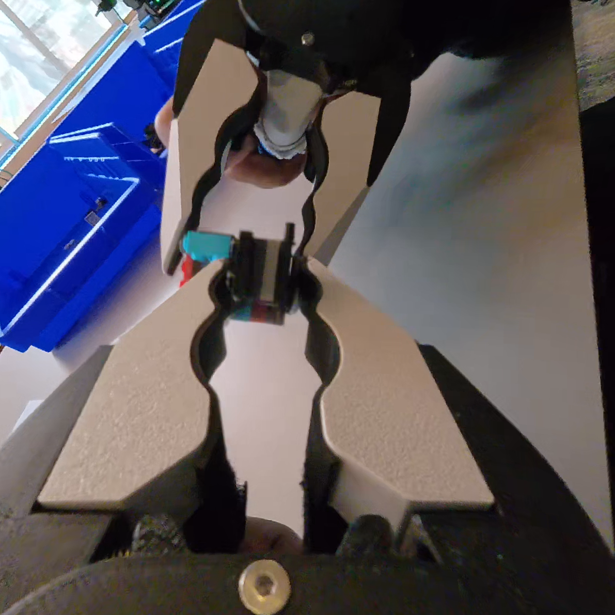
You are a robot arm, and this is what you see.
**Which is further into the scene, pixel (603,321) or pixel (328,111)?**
pixel (603,321)

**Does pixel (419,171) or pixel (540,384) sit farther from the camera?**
pixel (419,171)

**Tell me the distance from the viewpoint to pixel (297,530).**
about 179 millimeters

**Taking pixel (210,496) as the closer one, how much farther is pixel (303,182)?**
about 142 millimeters

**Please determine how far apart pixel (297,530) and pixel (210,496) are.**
about 47 millimeters

